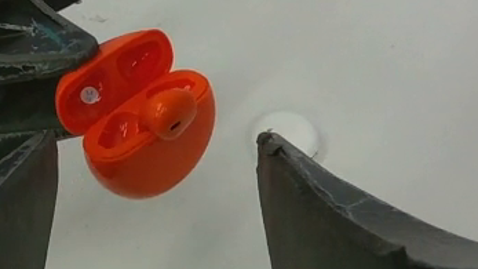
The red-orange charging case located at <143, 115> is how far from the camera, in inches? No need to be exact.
7 inches

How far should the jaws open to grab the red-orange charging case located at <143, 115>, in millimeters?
45 millimeters

